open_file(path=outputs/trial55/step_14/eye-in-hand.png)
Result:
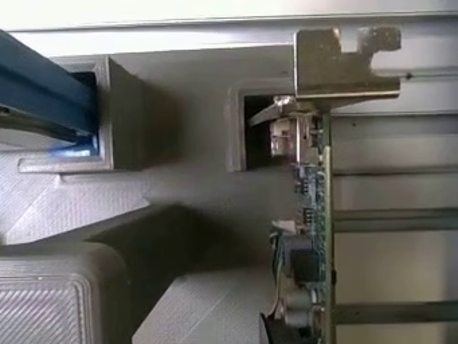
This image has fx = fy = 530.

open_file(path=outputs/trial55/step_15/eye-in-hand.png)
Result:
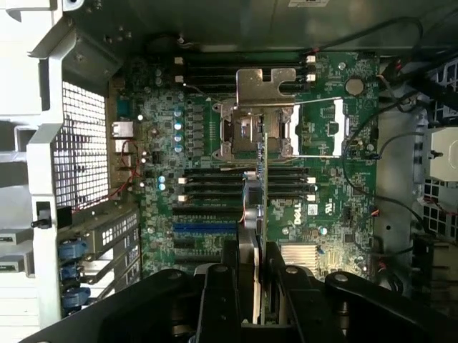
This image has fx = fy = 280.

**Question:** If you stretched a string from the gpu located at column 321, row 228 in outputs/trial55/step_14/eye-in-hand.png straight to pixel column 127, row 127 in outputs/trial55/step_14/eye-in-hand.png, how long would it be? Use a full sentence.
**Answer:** Measured in 3D, the distance from the gpu located at column 321, row 228 in outputs/trial55/step_14/eye-in-hand.png to pixel column 127, row 127 in outputs/trial55/step_14/eye-in-hand.png is 0.089 m.

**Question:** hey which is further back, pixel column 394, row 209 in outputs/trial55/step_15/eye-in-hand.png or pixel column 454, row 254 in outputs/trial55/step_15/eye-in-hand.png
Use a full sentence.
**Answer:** Given pixel column 394, row 209 in outputs/trial55/step_15/eye-in-hand.png and pixel column 454, row 254 in outputs/trial55/step_15/eye-in-hand.png, the farther one from the lens is pixel column 394, row 209 in outputs/trial55/step_15/eye-in-hand.png.

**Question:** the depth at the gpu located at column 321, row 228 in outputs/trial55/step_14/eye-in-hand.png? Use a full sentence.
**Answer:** The scene depth at the gpu located at column 321, row 228 in outputs/trial55/step_14/eye-in-hand.png is 0.138 m.

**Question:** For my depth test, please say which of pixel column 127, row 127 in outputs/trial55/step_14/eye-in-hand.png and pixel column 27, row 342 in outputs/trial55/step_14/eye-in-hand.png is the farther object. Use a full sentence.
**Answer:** Seen from the camera, of pixel column 127, row 127 in outputs/trial55/step_14/eye-in-hand.png and pixel column 27, row 342 in outputs/trial55/step_14/eye-in-hand.png the further one is pixel column 127, row 127 in outputs/trial55/step_14/eye-in-hand.png.

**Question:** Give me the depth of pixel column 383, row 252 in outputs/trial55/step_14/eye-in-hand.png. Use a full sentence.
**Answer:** The depth of pixel column 383, row 252 in outputs/trial55/step_14/eye-in-hand.png is 0.220 m.

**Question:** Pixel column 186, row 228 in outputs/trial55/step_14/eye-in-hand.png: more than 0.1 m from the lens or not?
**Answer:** yes

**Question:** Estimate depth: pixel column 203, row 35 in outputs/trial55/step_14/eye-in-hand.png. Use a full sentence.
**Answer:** The distance between the lens and pixel column 203, row 35 in outputs/trial55/step_14/eye-in-hand.png is 0.226 m.

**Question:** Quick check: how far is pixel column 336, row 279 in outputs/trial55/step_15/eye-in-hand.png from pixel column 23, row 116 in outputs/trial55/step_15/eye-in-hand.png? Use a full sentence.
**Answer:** Taking depth into account, pixel column 336, row 279 in outputs/trial55/step_15/eye-in-hand.png and pixel column 23, row 116 in outputs/trial55/step_15/eye-in-hand.png are 0.410 m apart.

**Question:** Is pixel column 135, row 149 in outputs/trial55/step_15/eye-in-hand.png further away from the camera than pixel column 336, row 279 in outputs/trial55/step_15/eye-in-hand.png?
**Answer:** yes

